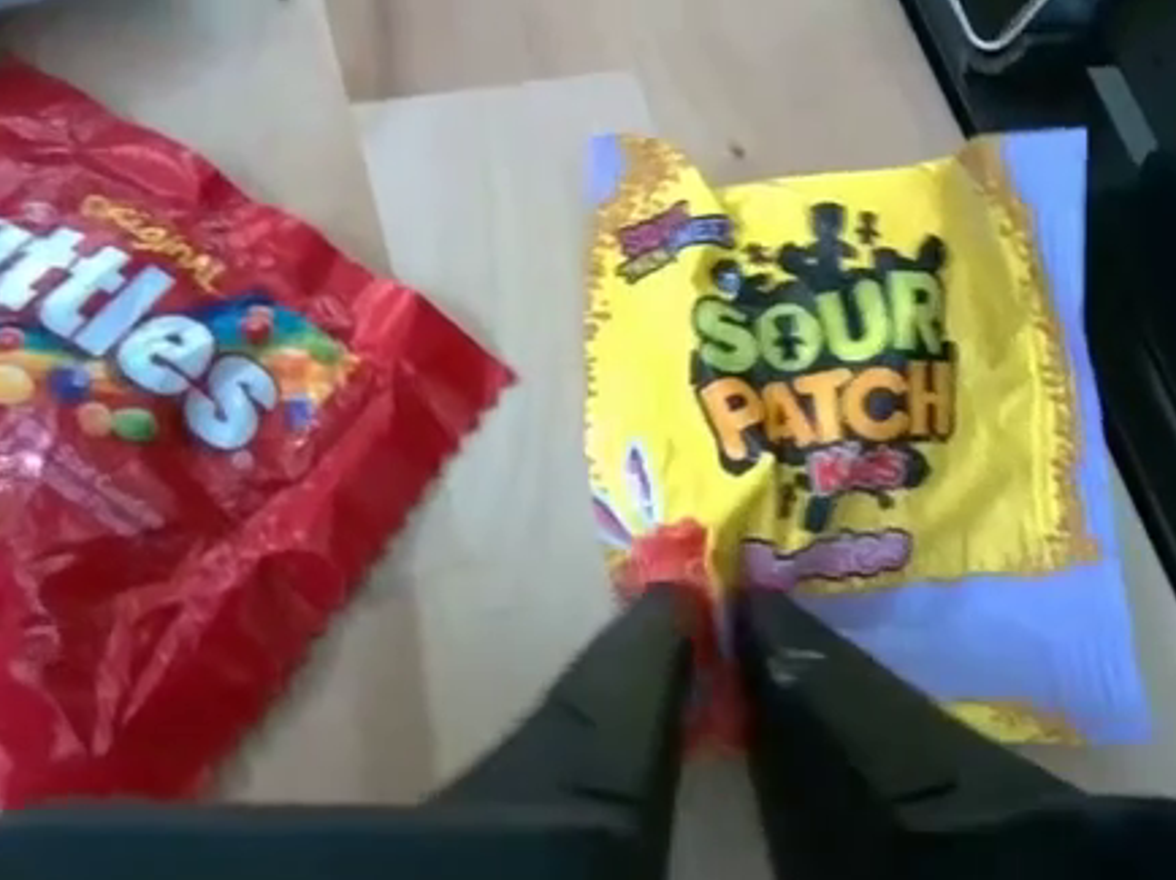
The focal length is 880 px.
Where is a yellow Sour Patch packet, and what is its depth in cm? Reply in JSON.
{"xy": [844, 448], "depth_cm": 9.8}
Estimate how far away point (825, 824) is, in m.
0.07
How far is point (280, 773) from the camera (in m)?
0.08
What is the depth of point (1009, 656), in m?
0.10
